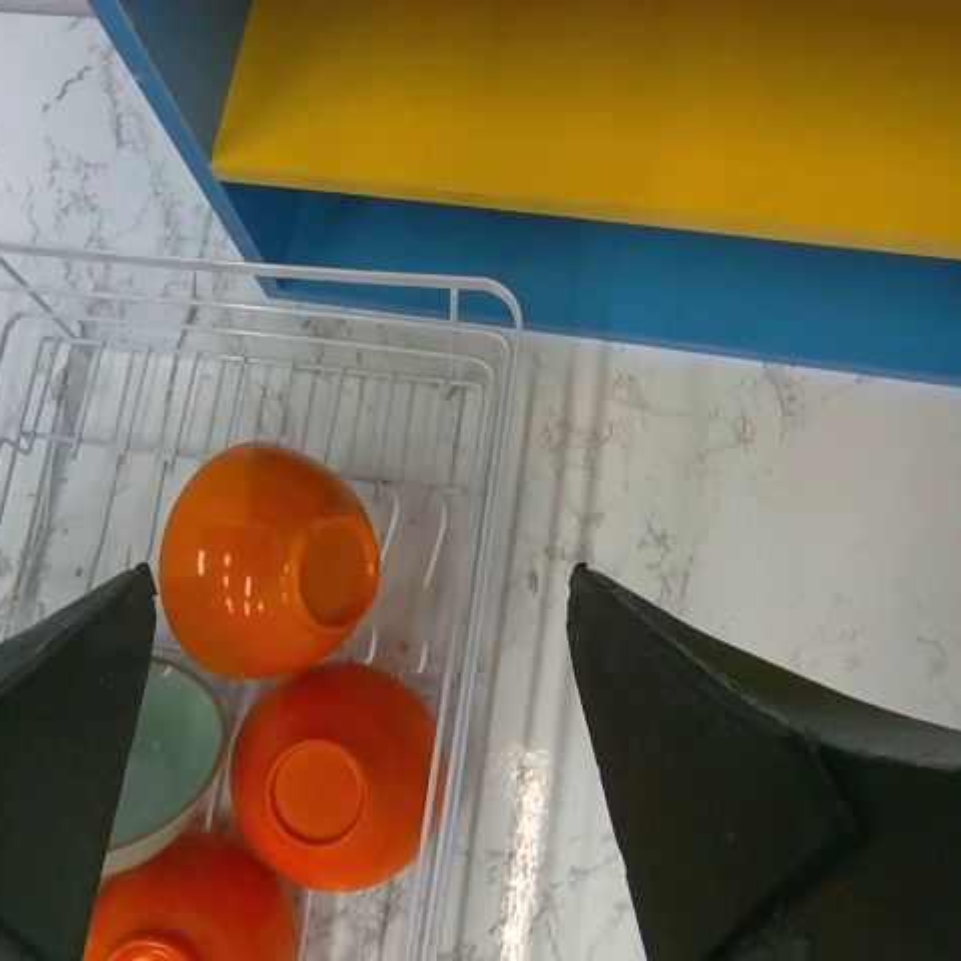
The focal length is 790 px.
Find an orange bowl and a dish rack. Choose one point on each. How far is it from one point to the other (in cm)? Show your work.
Orange bowl: at (267, 551), depth ≈ 33.7 cm
Dish rack: at (63, 389), depth ≈ 49.9 cm
Offset in the image plane ≈ 17.6 cm
Depth offset = 49.9 - 33.7 = 16.2 cm
Distance = sqrt(offset in the image plane^2 + depth offset^2) = sqrt(17.6^2 + 16.2^2) = 23.9 cm
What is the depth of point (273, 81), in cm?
35.3
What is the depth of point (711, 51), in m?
0.326
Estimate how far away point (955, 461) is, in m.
0.416
